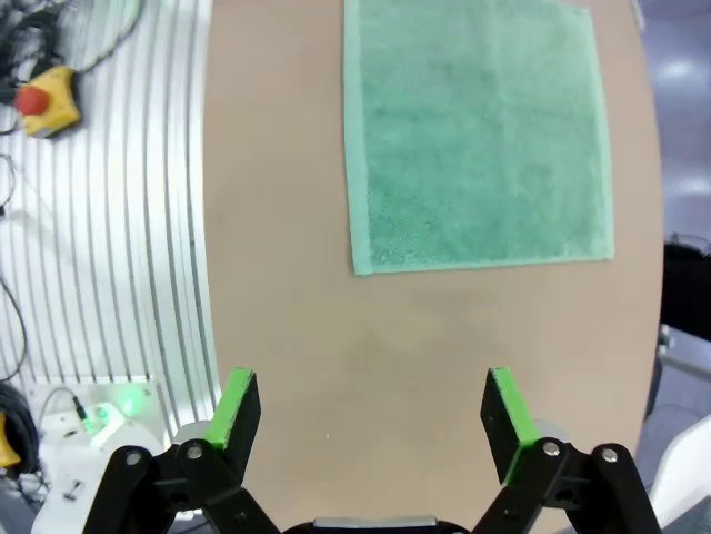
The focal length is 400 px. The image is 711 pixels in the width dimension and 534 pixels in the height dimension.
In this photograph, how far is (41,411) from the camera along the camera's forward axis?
461 mm

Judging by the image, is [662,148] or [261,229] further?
[662,148]

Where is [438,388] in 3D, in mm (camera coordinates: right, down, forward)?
(88, 121, 420)

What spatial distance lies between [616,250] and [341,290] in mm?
358

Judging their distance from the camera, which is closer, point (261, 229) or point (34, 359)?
point (261, 229)

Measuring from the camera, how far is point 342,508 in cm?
41.8

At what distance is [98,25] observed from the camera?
1.383 ft

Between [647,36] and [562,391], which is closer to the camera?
[562,391]

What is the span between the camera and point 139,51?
44.4 cm

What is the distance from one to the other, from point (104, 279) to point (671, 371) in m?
2.435

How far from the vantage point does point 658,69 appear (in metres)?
1.458

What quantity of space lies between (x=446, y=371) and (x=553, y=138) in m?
0.293

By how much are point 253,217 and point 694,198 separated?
89.37 inches

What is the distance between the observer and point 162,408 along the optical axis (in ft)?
1.633

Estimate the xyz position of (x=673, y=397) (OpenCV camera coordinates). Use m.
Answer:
(1.803, 0.689, 1.719)

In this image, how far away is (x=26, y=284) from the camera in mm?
448

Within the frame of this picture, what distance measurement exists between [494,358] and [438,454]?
129 mm

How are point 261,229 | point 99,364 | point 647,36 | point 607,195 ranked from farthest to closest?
point 647,36 > point 99,364 > point 607,195 > point 261,229

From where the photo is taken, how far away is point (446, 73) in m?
0.382

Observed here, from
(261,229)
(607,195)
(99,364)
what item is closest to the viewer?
(261,229)

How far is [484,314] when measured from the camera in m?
0.420

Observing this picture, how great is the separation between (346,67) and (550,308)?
348 mm

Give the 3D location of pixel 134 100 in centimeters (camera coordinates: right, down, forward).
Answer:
(-30.0, -23.7, 45.3)
